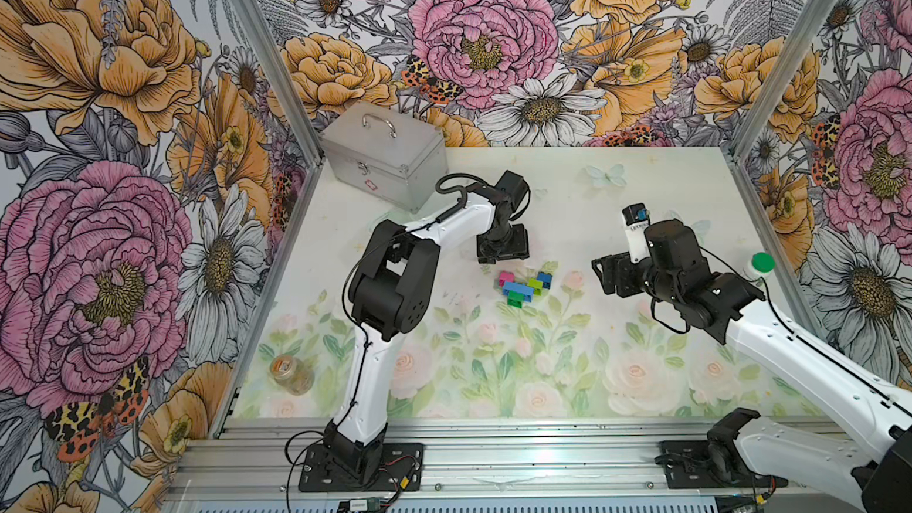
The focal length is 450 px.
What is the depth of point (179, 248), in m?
0.763
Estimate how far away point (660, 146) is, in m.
1.271
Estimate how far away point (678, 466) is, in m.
0.754
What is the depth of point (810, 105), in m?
0.990
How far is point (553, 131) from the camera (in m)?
1.236
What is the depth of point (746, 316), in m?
0.541
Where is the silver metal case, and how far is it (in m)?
(392, 155), 1.024 m
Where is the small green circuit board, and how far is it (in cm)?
(353, 509), 72.7 cm
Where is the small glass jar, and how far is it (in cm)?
(288, 372), 77.1 cm
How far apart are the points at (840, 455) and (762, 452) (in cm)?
11.4
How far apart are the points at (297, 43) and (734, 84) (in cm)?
105.9
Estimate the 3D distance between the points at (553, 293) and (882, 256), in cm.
61.2
